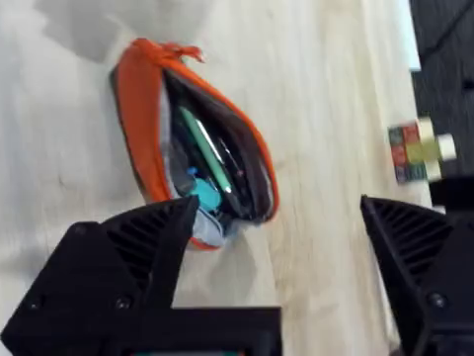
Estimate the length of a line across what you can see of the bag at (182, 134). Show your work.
Actual size: about 20.8 cm
Edge pixels: (123, 53), (245, 220)
Size in the image = sqrt((245 - 123)^2 + (220 - 53)^2) = 207 px
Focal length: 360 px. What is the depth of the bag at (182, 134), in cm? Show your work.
Depth = focal length * actual size / size in the image = 360 * 20.8 / 207 = 36.2 cm
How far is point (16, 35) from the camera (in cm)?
34.8
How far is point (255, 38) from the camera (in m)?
0.47
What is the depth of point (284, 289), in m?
0.47
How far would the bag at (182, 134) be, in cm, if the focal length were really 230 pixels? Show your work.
Depth = focal length * actual size / size in the image = 230 * 20.8 / 207 = 23.1 cm
